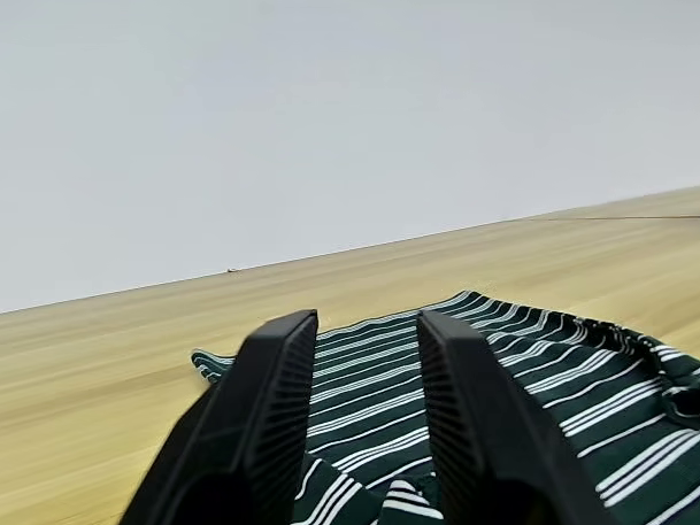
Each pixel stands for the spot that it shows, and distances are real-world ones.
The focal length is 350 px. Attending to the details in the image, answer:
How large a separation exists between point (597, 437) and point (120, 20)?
74.4 cm

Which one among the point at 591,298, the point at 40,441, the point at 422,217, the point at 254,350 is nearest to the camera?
the point at 254,350

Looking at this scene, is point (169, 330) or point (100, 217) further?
point (100, 217)

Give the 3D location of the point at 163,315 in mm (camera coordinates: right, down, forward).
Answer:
(-251, 72, 472)

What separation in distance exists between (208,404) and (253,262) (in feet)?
2.07

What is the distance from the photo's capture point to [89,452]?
228 mm

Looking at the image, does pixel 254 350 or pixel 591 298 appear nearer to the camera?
pixel 254 350

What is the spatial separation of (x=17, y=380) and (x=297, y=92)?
55.1cm

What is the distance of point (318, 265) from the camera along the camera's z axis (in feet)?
2.07

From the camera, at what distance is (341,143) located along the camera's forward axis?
0.67 m

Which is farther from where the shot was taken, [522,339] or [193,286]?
[193,286]

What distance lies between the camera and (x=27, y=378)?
340mm

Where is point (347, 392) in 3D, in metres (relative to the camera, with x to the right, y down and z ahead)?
(-0.002, 0.097, 0.254)

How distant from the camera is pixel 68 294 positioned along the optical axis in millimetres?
591

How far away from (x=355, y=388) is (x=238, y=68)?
562 millimetres

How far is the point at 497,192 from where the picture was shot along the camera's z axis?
2.536ft

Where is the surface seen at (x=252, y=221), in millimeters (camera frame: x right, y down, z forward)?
(-182, -76, 659)

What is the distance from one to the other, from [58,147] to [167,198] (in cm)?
16.1

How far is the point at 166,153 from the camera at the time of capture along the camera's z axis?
1.958ft

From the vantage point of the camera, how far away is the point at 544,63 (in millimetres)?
728

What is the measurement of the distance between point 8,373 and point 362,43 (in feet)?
2.22

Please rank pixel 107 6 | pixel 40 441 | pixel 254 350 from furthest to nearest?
pixel 107 6, pixel 40 441, pixel 254 350

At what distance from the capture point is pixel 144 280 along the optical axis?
0.63 m
